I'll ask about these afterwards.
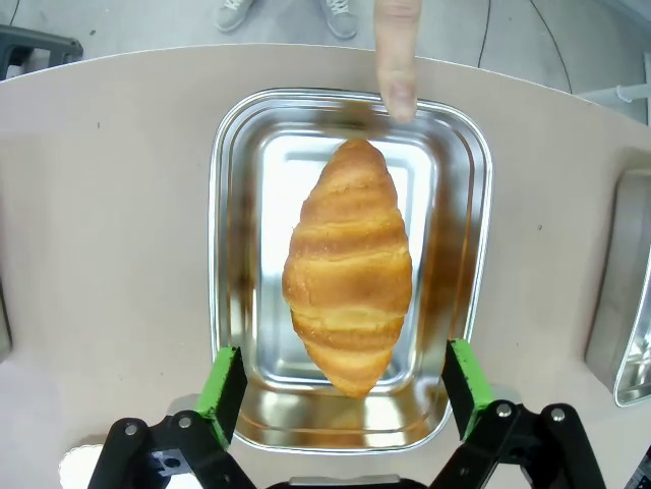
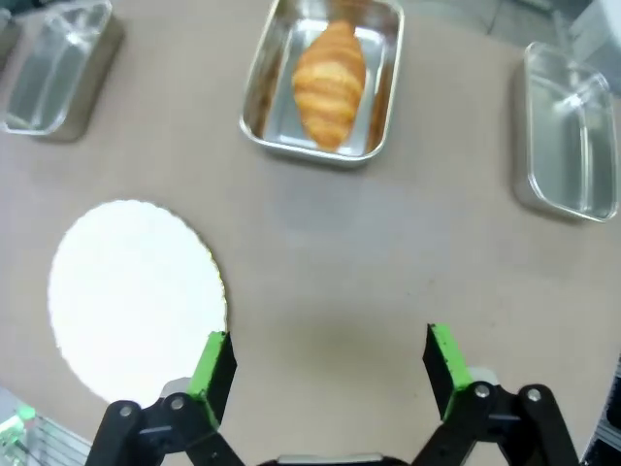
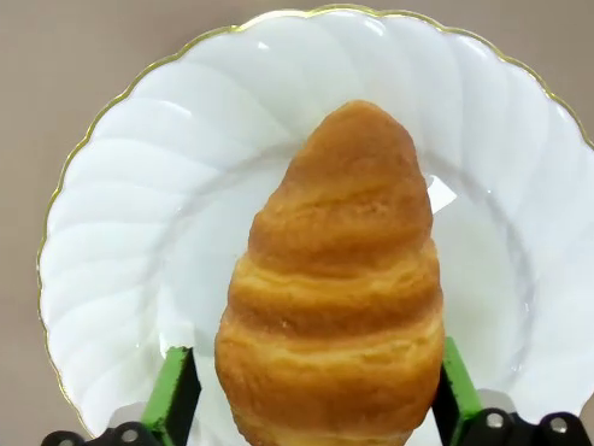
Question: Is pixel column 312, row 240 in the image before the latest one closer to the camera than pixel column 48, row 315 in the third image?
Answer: no

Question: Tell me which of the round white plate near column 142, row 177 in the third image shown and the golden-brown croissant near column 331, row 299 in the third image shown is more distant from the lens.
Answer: round white plate

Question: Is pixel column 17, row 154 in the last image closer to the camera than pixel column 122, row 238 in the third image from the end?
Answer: yes

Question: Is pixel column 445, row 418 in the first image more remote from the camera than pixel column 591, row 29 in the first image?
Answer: no

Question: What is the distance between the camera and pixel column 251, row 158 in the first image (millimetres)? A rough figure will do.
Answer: 193

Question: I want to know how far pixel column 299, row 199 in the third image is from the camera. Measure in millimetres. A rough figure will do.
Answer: 111

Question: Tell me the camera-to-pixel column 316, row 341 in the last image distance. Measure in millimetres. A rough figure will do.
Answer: 104

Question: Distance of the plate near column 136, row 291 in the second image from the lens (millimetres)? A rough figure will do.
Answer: 324

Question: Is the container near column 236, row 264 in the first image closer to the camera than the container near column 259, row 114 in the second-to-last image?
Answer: yes

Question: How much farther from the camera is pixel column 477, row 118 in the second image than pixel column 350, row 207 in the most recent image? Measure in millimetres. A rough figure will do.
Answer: 223

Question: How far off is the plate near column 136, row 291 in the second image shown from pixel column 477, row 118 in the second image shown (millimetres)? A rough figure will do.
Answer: 399

